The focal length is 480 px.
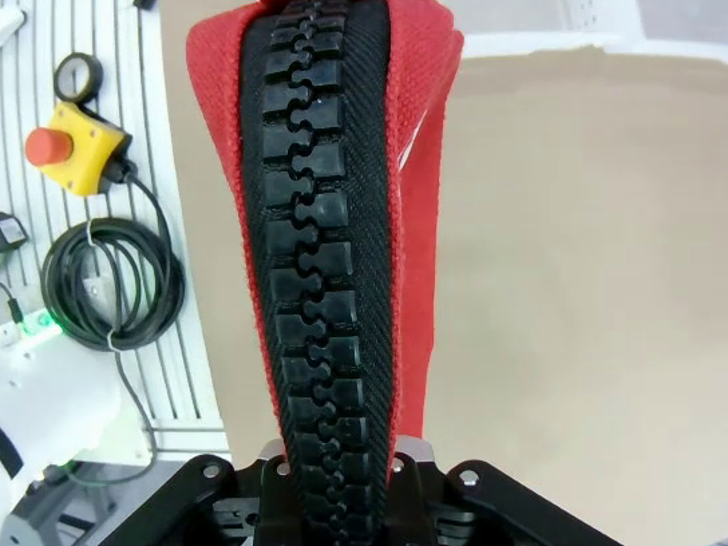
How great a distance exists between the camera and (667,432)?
0.360 metres

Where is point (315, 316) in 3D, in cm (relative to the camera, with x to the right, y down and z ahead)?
(-0.7, 0.6, 7.2)

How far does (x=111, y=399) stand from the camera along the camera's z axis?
49.3 centimetres

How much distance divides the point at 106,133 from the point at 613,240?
0.458m

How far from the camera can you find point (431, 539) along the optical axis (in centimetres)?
7.9

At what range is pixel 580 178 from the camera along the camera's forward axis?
1.045 ft

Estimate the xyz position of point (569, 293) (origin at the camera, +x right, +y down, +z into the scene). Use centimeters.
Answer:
(15.1, 1.5, 33.7)

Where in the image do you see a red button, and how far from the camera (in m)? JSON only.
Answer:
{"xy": [46, 147], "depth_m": 0.368}

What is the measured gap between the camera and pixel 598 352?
346mm

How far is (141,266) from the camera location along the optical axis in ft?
1.564

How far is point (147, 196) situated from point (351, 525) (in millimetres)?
451

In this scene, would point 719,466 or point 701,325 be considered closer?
point 701,325

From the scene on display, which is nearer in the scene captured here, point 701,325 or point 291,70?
point 291,70

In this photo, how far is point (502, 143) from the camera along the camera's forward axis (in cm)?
31.7

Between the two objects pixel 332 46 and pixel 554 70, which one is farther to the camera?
pixel 554 70

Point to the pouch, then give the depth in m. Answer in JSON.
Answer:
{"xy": [327, 213], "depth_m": 0.068}

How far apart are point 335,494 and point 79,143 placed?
45.7cm

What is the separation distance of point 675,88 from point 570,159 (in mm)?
110

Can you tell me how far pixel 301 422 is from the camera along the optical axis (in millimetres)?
77
